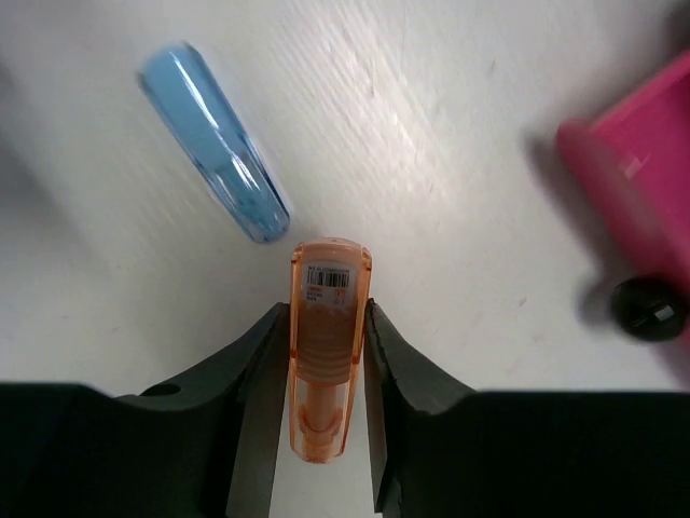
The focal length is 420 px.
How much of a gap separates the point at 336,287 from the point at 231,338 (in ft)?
0.313

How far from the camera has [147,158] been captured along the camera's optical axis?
0.596 ft

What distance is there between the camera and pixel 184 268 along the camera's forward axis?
193mm

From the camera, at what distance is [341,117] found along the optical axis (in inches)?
7.18

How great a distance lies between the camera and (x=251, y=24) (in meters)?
0.173

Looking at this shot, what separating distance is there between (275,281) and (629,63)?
0.607 feet

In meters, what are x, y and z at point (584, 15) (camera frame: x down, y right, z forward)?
(-0.107, 0.103, 0.179)

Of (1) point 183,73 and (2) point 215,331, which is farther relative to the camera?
(2) point 215,331

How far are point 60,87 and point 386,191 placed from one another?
144mm

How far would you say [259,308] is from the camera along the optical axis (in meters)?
0.199

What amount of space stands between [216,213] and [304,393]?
3.69 inches

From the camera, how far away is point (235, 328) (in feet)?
0.656

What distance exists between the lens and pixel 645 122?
17.2 centimetres

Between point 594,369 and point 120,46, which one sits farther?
point 594,369

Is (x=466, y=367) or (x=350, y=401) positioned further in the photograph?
(x=466, y=367)

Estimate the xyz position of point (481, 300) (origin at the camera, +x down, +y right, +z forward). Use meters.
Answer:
(0.017, 0.066, 0.204)

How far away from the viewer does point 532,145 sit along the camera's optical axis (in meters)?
0.189

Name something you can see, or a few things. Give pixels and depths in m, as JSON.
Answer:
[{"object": "short orange cylinder", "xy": [328, 325], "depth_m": 0.129}]
